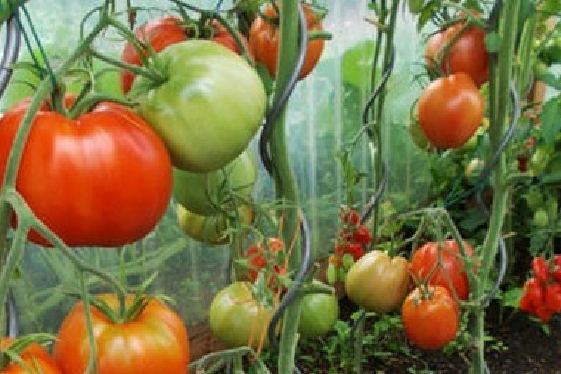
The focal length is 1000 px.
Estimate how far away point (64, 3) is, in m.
1.157
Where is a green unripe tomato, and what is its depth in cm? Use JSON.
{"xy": [202, 104], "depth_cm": 54.7}
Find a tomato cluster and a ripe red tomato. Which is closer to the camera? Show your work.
Tomato cluster: pixel (453, 86), depth ≈ 103.8 cm
Ripe red tomato: pixel (87, 173), depth ≈ 51.6 cm
Depths: 51.6 < 103.8
Closer to the camera: ripe red tomato
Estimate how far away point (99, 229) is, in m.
0.535
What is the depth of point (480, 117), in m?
1.062
